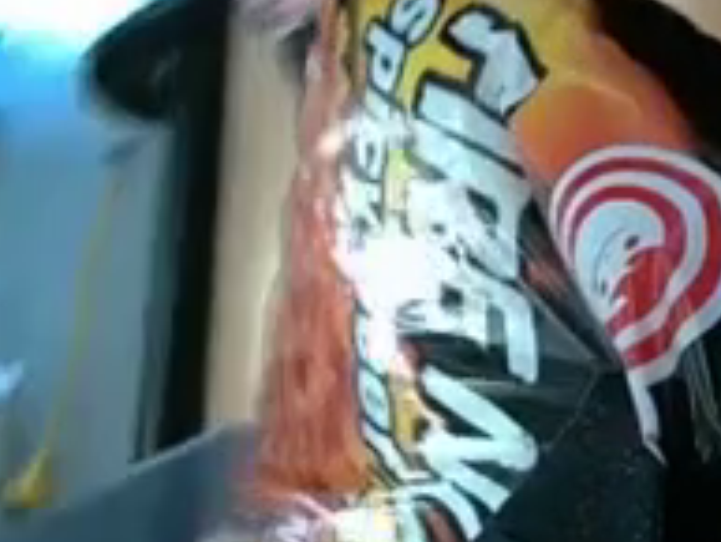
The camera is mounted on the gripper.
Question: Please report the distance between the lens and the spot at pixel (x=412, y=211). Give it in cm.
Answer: 12.9 cm from the camera.

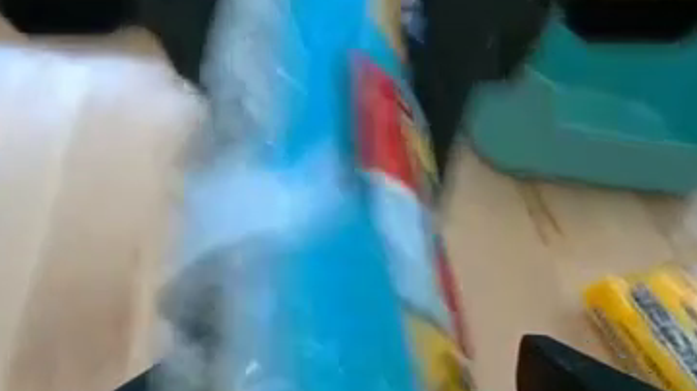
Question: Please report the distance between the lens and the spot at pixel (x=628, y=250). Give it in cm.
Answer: 40.3 cm from the camera.

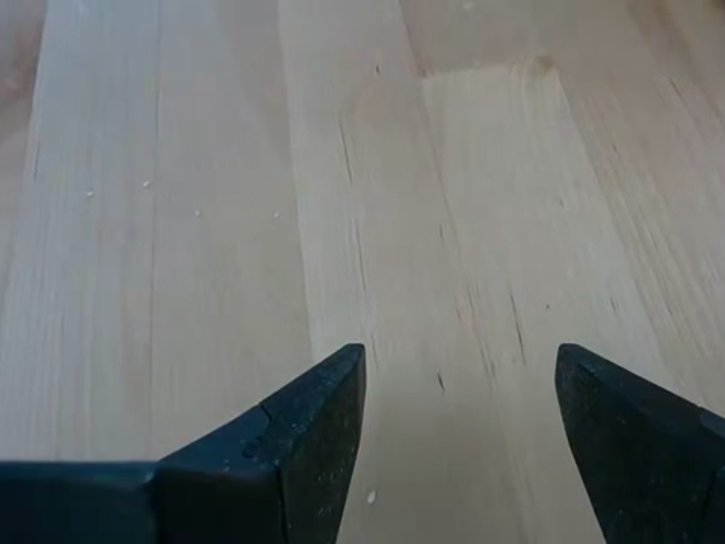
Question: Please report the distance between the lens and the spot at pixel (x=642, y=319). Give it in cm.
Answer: 12.6 cm from the camera.

